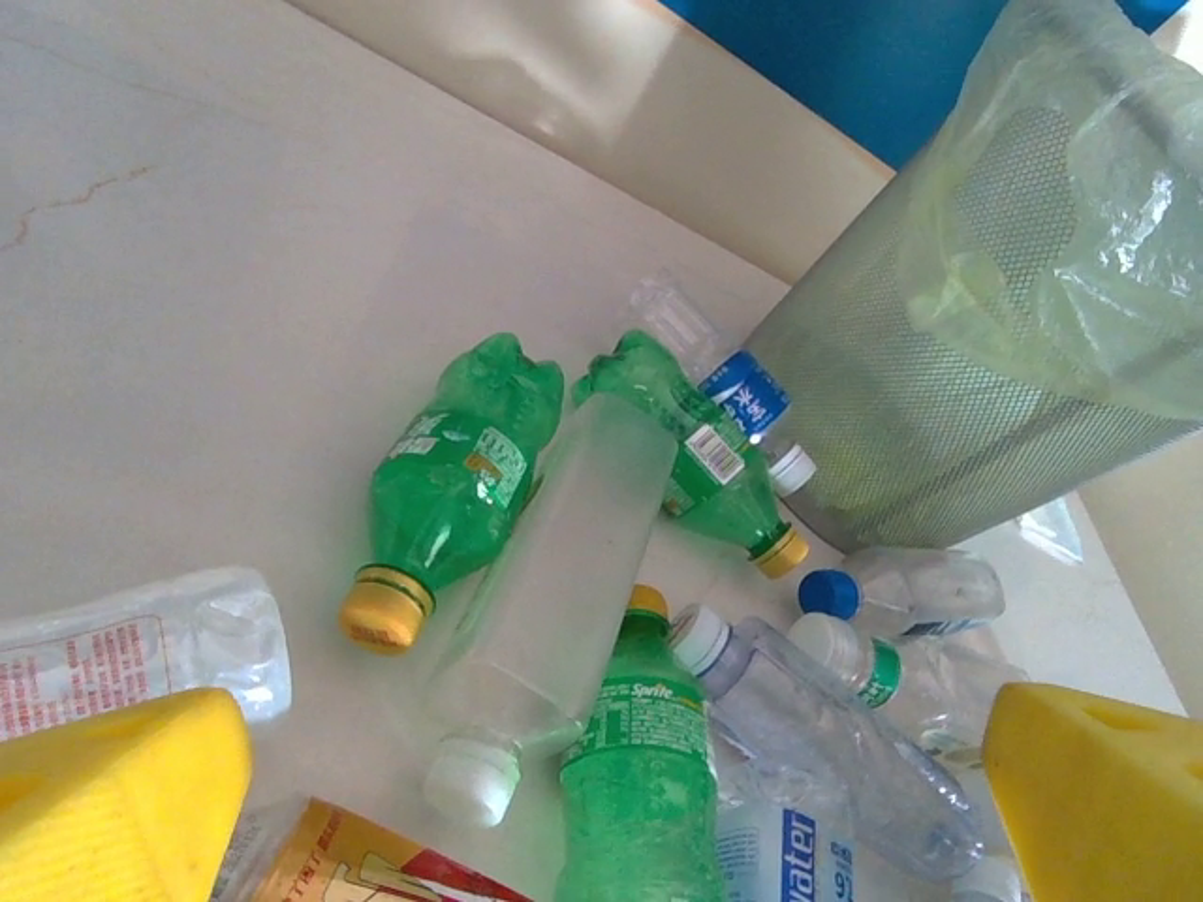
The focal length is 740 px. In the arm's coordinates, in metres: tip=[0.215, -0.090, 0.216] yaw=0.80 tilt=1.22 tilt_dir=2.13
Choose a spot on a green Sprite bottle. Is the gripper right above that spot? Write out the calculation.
Green Sprite bottle: pixel (636, 778)
Where the gripper would land: (299, 897)
Offset right in the picture ≈ 0.111 m
Offset up in the picture ≈ 0.048 m
Picture right, in the arm's axes = (cos(yaw), sin(yaw)) = (cos(0.80), sin(0.80)) = (0.697, 0.717)
Picture up, in the arm's axes = (-sin(yaw), cos(yaw)) = (-0.717, 0.697)
Move = offset right × picture right + offset up × picture up = 0.111 × (0.697, 0.717) + 0.048 × (-0.717, 0.697) = (0.043, 0.113) m
Goal = tip + move = (0.215, -0.090) + (0.043, 0.113) = (0.258, 0.023) m
Length of the move = √(0.043² + 0.113²) = 0.121 m
Lined up (within 0.02 m)? 0.121 ≥ 0.02, so no
